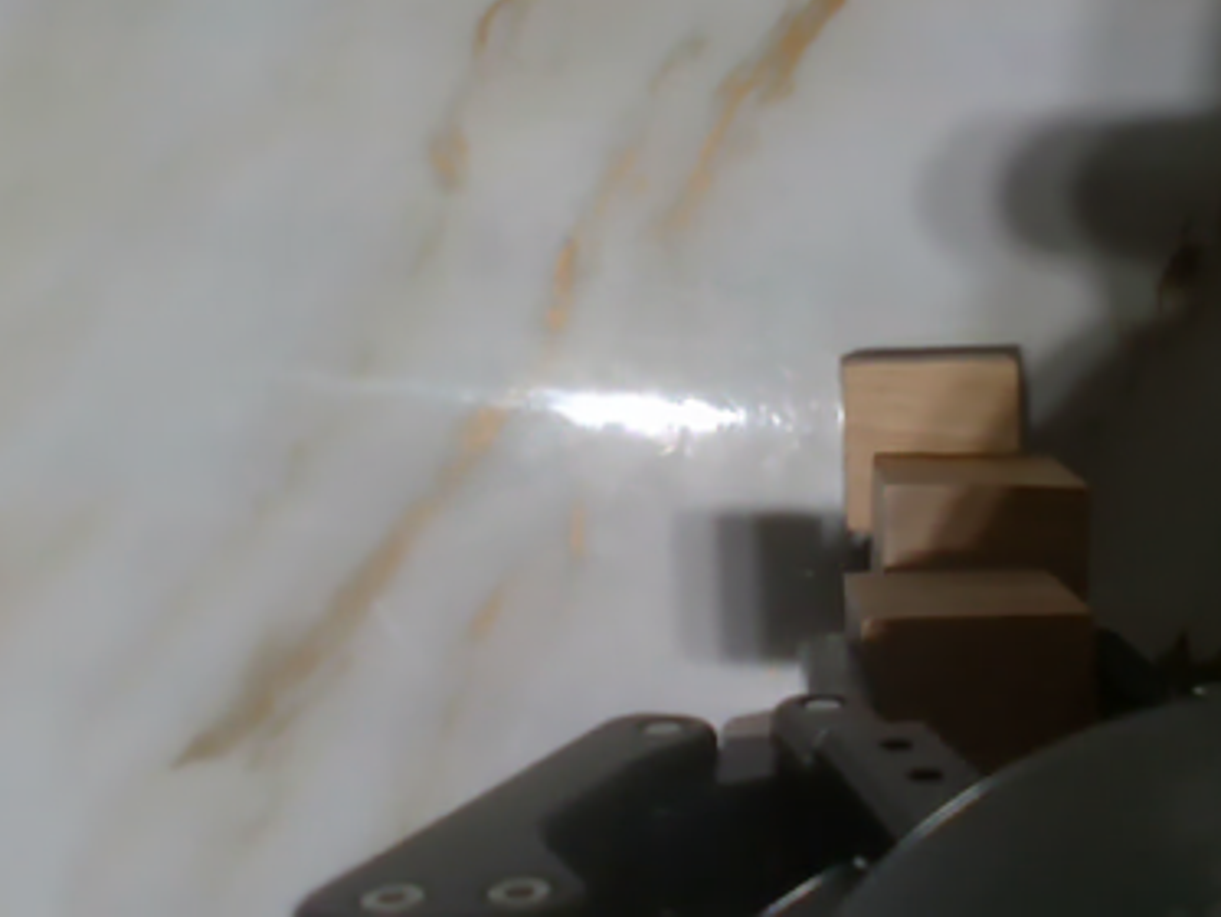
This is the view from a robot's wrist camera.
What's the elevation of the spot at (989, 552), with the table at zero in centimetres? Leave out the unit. 8.0
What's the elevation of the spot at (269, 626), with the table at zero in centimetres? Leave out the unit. 0.0
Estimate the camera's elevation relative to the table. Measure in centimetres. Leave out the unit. 28.4
